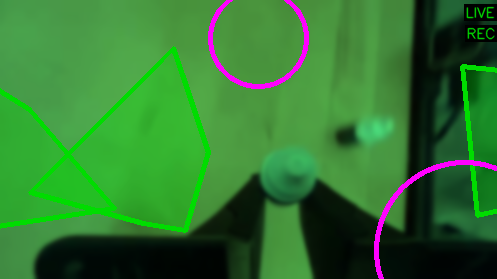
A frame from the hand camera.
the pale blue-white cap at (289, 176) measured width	1.8 centimetres
